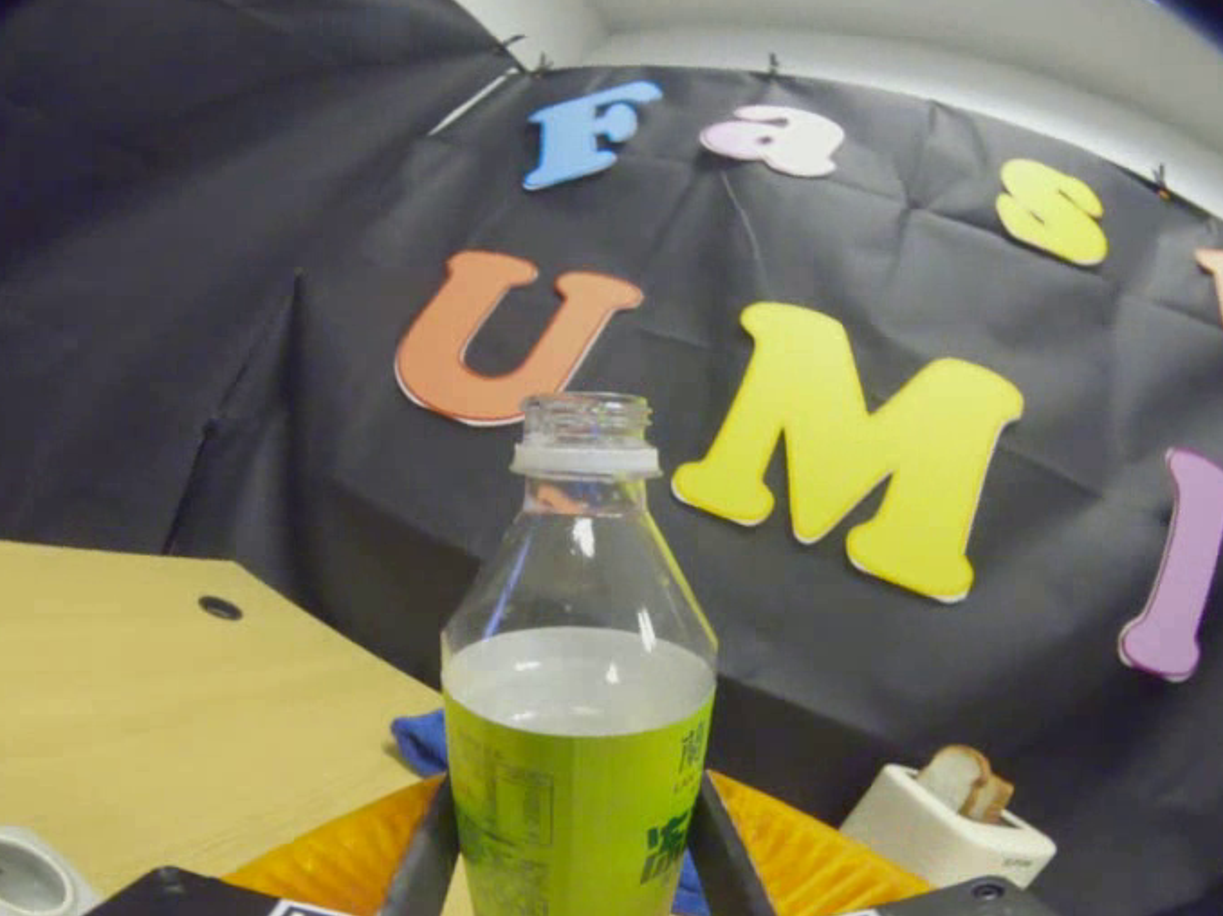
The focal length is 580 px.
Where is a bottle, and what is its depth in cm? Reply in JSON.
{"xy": [578, 650], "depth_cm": 11.1}
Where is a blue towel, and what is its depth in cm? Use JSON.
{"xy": [417, 731], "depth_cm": 45.2}
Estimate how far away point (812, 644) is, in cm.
55.1
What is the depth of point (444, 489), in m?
0.72
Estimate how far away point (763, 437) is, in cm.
62.4
